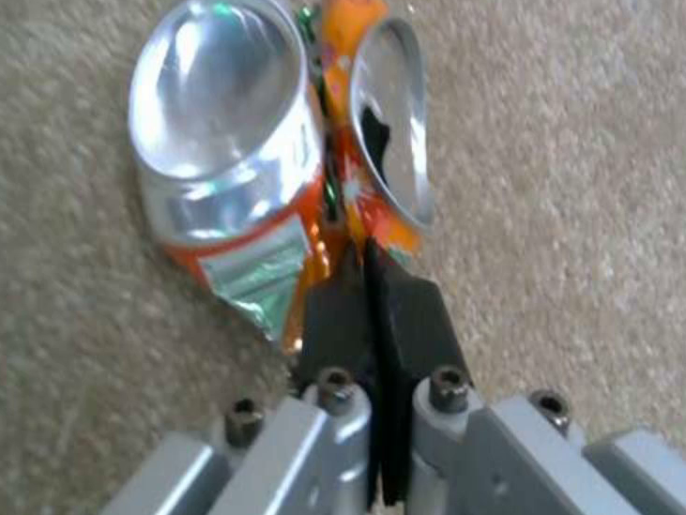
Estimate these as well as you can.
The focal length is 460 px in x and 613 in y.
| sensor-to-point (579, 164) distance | 21.8 cm |
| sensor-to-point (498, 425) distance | 7.8 cm |
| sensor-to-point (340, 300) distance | 11.9 cm |
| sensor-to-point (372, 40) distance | 14.5 cm |
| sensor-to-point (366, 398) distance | 9.6 cm |
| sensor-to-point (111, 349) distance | 12.6 cm |
